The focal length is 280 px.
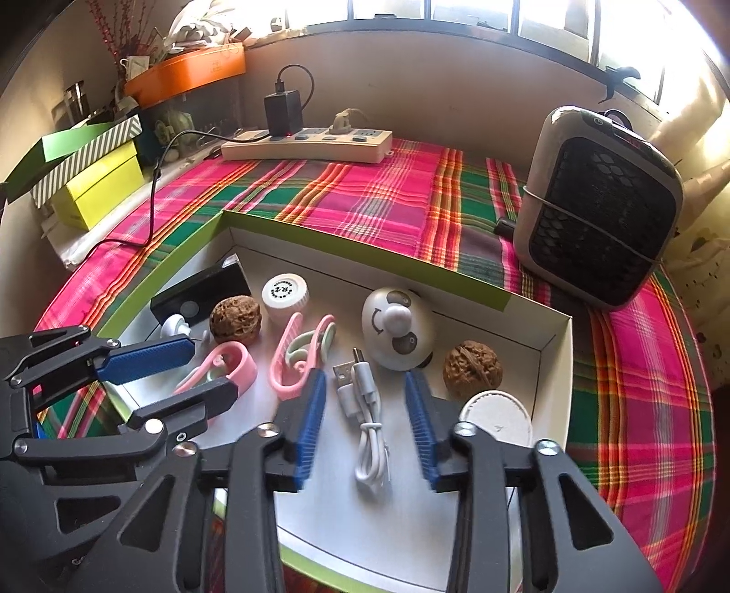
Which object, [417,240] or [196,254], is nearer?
[196,254]

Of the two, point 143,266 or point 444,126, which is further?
point 444,126

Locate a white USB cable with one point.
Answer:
(365,410)

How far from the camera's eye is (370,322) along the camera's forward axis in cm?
13.5

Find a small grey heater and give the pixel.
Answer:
(597,205)

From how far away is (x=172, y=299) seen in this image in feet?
0.46

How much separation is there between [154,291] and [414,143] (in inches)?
15.31

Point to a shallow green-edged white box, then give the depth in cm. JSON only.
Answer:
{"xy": [554, 360], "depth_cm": 11.9}

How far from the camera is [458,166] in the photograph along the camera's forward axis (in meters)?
0.32

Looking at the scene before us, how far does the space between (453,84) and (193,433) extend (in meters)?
0.51

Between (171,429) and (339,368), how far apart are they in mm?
86

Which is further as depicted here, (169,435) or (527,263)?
(527,263)

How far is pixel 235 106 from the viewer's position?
44.2cm

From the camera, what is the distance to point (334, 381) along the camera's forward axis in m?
0.14

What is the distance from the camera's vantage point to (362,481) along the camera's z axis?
10.4cm

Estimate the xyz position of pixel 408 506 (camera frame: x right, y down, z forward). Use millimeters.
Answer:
(20, 87, 99)

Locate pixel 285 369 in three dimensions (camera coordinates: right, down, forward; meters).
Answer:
(-0.037, 0.031, 0.131)

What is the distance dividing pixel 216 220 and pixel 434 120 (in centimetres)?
39.1

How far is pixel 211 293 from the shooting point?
15.4 centimetres

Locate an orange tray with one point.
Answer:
(187,73)

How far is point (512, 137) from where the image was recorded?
0.35 metres

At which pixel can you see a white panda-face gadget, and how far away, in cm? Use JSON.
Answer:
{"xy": [397, 333], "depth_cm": 13.1}
